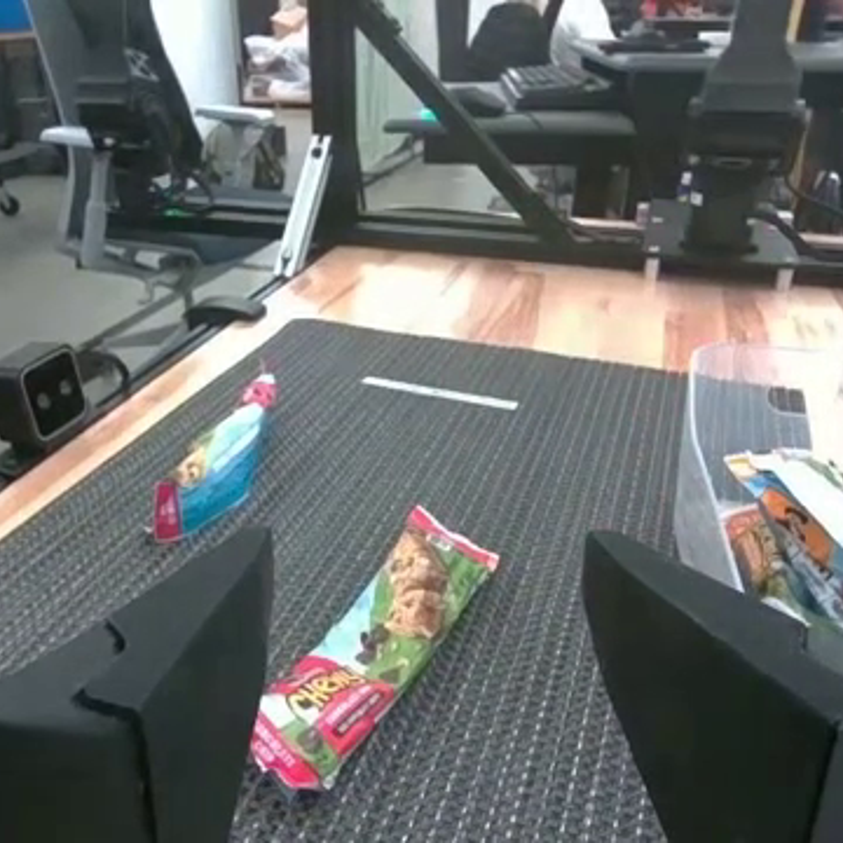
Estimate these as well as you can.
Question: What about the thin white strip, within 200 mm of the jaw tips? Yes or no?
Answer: No

